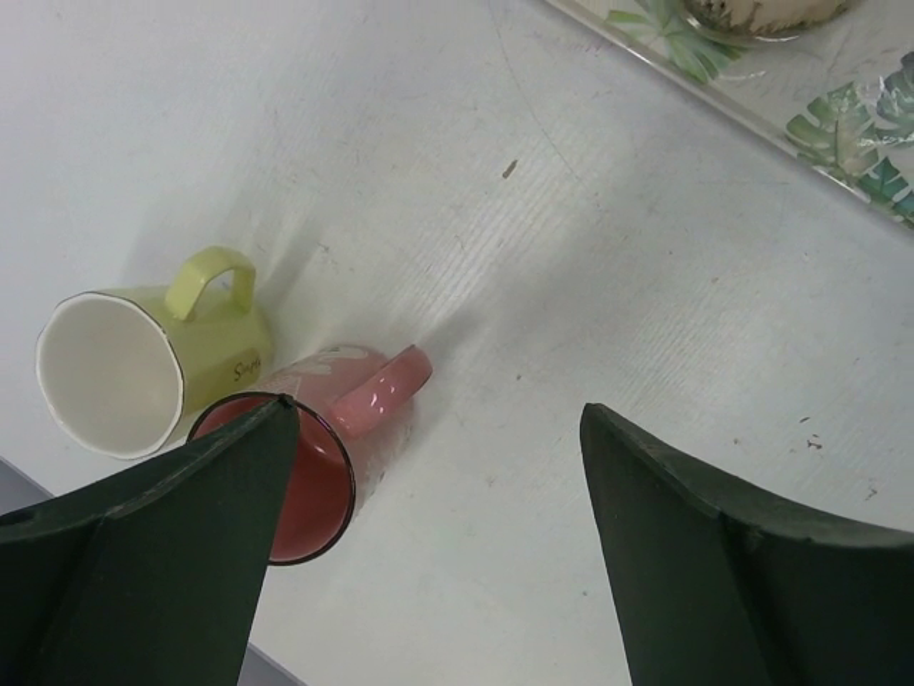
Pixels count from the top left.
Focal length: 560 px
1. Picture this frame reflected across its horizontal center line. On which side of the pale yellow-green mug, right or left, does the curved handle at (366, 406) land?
right
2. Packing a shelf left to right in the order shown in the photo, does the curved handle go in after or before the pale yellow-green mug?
after
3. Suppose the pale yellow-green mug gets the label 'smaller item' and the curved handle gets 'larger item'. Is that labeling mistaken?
yes
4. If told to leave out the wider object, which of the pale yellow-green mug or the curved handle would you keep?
the curved handle
